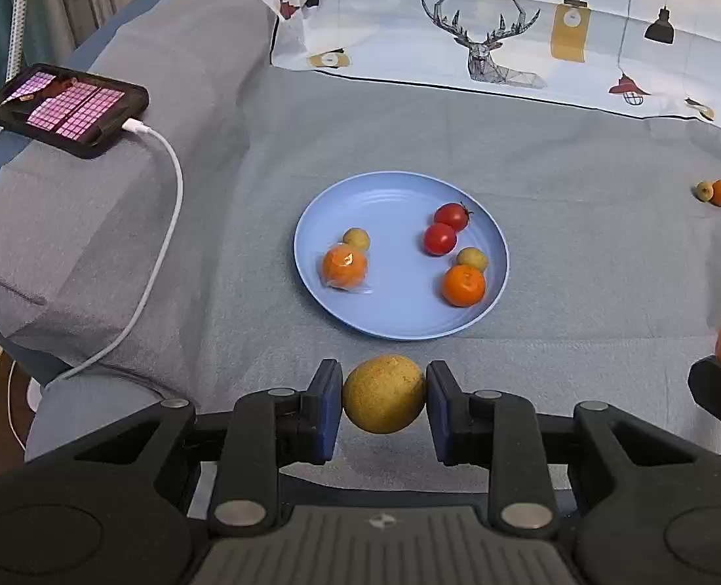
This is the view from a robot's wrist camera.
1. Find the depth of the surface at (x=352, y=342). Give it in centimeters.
40.0 centimeters
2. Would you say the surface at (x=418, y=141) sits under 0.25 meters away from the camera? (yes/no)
no
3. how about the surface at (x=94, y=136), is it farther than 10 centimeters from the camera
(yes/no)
yes
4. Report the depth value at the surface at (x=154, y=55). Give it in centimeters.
38.0 centimeters
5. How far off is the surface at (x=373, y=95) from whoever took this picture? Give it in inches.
23.8 inches
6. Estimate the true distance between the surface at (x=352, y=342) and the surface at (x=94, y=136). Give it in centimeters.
25.8 centimeters
